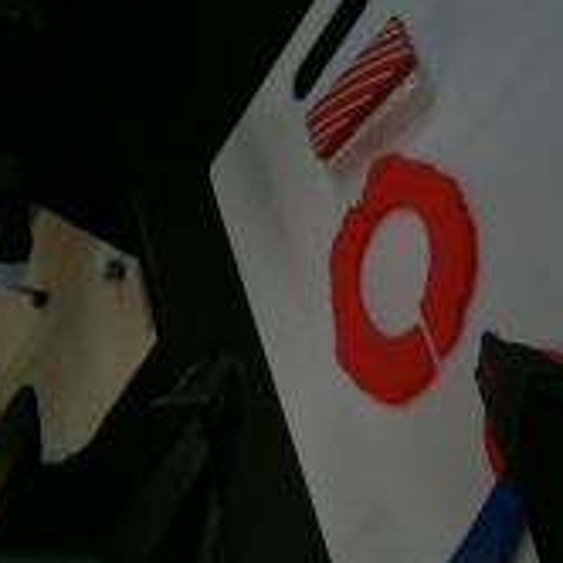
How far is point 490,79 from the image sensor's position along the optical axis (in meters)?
0.305

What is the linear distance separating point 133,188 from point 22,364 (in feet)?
7.475

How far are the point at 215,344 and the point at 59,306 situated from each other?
215.1 cm

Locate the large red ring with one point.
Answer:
(412, 276)

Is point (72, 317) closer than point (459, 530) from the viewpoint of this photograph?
No

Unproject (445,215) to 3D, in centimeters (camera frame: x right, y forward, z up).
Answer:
(9.7, 30.7, 2.9)

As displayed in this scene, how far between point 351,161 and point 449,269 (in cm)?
9.7

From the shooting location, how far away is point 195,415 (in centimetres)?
10.9

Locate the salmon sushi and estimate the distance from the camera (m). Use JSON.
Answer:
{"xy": [357, 86], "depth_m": 0.336}

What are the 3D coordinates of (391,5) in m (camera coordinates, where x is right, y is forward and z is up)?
(0.077, 0.368, 0.144)

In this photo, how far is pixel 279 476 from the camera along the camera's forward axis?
373 mm

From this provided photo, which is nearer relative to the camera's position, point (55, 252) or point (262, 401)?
point (262, 401)

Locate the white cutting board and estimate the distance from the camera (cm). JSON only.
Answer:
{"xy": [544, 113], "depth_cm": 27.8}

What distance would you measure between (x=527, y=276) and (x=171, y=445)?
0.230 meters

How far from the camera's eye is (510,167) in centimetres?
28.7

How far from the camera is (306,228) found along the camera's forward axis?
0.391 meters

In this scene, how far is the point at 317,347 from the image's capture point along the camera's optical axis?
36.6 cm

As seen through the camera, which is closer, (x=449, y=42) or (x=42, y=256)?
(x=449, y=42)

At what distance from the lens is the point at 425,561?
0.938ft

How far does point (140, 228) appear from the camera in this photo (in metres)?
0.561
